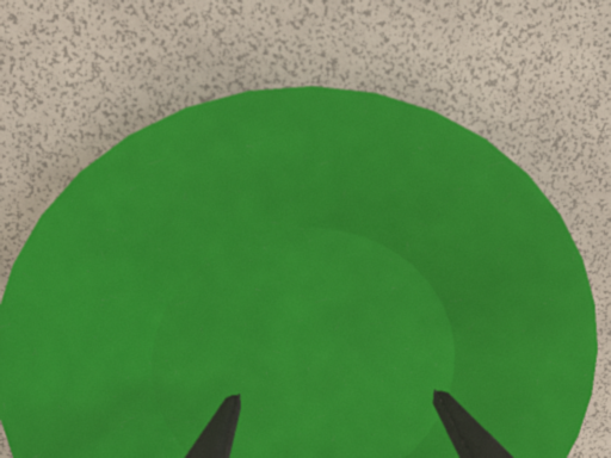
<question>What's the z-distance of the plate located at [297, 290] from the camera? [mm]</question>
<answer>131 mm</answer>
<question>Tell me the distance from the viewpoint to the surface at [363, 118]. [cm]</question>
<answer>10.4 cm</answer>
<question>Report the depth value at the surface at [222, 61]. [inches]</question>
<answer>4.5 in</answer>
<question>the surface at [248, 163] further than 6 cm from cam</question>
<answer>Yes</answer>
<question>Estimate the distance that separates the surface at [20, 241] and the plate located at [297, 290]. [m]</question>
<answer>0.102 m</answer>
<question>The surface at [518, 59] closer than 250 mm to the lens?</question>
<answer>Yes</answer>
